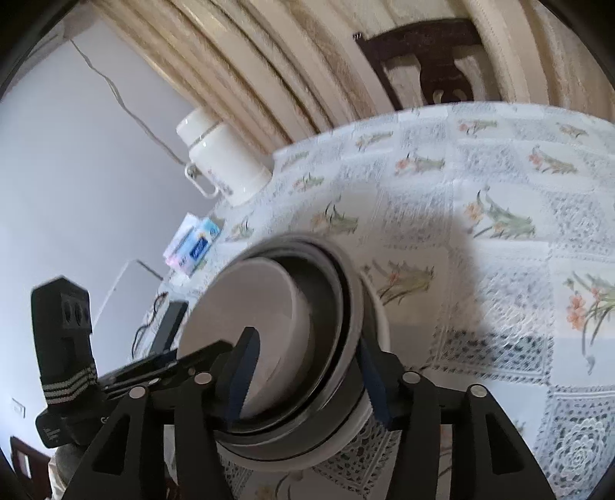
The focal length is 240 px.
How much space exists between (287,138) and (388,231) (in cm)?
79.3

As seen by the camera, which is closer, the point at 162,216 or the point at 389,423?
the point at 389,423

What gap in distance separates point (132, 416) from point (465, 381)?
0.594 feet

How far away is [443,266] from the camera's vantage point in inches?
7.16

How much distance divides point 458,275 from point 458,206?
3.40 inches

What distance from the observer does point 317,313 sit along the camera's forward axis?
134 millimetres

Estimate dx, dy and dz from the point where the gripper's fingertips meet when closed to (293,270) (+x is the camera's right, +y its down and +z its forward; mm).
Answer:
(-12, -37, 36)

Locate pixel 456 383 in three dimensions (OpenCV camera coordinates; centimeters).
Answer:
(10.0, 7.7, 12.6)

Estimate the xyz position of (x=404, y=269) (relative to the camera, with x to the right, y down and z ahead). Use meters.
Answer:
(0.086, -0.002, 0.204)

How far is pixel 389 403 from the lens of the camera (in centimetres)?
6.8

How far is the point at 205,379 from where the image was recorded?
0.073m

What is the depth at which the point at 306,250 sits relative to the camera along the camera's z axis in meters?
0.160

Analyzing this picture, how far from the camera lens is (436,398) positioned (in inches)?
2.50

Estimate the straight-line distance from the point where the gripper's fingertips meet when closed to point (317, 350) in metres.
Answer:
0.010

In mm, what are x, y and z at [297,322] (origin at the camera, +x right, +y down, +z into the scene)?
(-6, 27, 121)

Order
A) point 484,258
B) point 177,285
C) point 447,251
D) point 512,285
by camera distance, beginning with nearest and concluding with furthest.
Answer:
point 512,285 → point 484,258 → point 447,251 → point 177,285

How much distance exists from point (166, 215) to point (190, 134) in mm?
652

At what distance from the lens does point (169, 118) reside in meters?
0.799

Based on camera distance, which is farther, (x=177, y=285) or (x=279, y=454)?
(x=177, y=285)

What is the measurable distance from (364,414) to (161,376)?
12.6 cm

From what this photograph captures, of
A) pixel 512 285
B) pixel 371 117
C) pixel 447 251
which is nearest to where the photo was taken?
pixel 512 285

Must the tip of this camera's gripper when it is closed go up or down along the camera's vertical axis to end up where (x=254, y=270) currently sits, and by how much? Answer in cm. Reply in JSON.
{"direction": "up", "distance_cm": 3.6}

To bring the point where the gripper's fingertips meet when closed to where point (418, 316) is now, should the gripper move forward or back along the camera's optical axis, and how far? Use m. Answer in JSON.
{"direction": "forward", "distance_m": 0.042}

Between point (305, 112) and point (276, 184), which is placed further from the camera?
point (305, 112)

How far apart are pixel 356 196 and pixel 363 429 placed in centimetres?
27.3

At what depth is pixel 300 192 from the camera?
1.293 ft

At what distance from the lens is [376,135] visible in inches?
15.31
